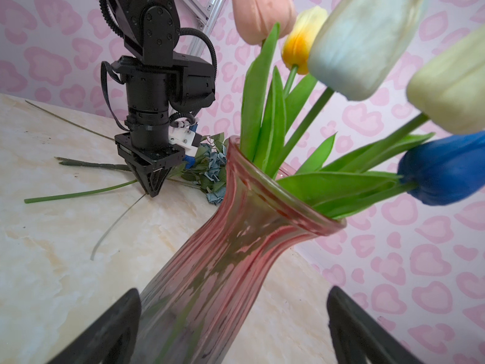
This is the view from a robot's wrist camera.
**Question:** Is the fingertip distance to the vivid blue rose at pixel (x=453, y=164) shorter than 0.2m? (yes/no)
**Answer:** yes

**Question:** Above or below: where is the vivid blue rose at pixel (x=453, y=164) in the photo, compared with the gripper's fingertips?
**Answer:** above

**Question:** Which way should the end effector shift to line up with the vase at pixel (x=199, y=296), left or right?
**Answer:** left

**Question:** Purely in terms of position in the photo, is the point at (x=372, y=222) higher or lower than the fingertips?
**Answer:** higher

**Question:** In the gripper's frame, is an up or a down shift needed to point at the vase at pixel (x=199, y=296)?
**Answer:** down

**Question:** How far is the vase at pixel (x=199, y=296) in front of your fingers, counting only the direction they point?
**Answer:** around 0.04m

